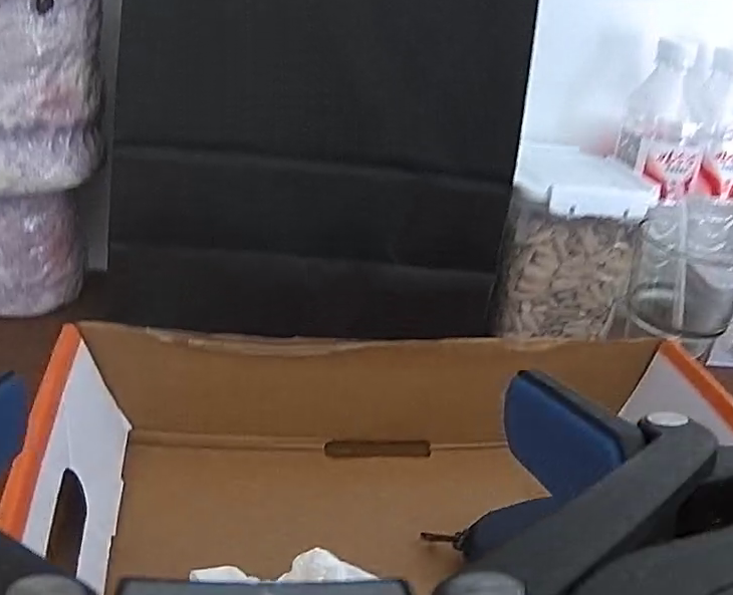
closer one? pixel <308, 478> / pixel <537, 62>
Pixel <308, 478>.
closer one? pixel <375, 326> / pixel <287, 409>
Pixel <287, 409>.
Tell me if pixel <302, 209> is nearer to the camera than 100 cm.
Yes.
camera to pixel <545, 286> distance pls
Give it in cm.
51.8 cm.
How far apart are pixel <302, 209> and pixel <545, 286> in real space, point to point in cm?
18.0 cm.
Estimate the camera's range to pixel <302, 329>. Give it in cm.
50.2 cm.
How far from pixel <287, 409> is pixel <302, 329> in cm?
11.6 cm.
